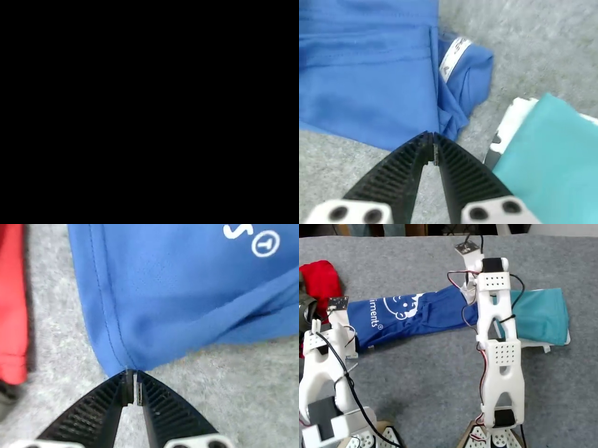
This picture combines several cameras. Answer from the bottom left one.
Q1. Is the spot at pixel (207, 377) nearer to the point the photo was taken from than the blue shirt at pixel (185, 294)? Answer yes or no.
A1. no

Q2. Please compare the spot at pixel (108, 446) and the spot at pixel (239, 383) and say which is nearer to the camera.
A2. the spot at pixel (108, 446)

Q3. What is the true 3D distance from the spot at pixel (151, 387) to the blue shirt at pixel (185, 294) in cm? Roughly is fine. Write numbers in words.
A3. five centimetres

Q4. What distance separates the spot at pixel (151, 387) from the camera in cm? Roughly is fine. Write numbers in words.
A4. eleven centimetres

